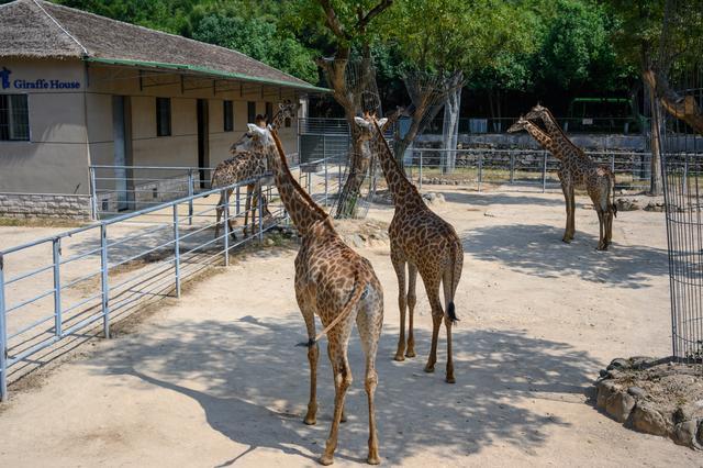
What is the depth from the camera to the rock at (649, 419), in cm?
518.2
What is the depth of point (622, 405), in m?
5.414
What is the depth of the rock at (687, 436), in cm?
500.4
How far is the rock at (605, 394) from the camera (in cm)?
564.1
